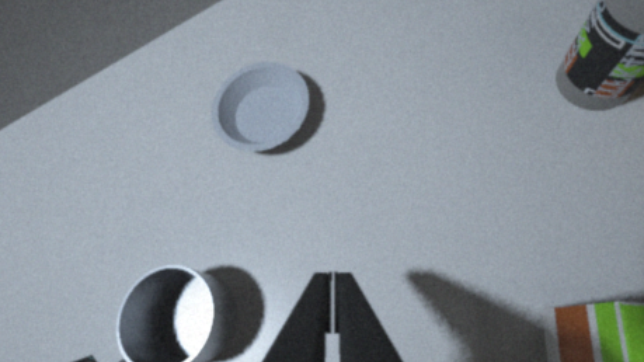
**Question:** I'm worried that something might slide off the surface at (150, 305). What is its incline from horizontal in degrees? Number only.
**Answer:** 87

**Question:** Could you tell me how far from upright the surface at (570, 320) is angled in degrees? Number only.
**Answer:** 0

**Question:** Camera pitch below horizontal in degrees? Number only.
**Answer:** 68

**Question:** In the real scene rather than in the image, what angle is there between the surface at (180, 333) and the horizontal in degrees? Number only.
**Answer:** 0

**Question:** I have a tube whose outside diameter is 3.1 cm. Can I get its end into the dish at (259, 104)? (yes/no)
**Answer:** Yes.

